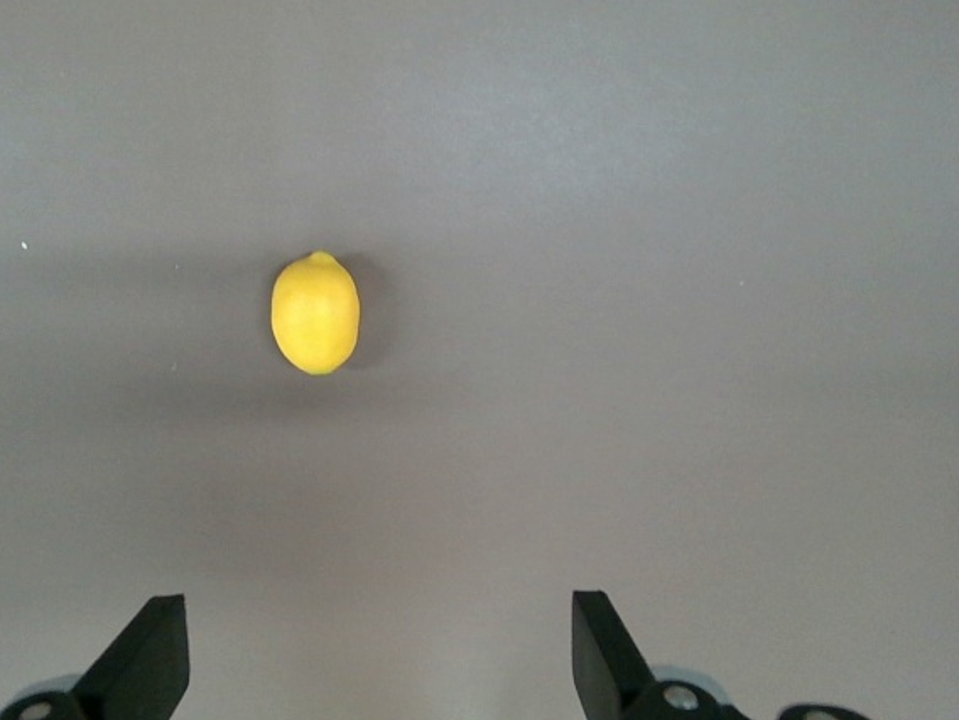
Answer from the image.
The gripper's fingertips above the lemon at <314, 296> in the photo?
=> no
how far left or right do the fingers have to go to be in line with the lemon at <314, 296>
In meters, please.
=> 0.063 left
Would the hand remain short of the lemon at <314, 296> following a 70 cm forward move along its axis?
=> no
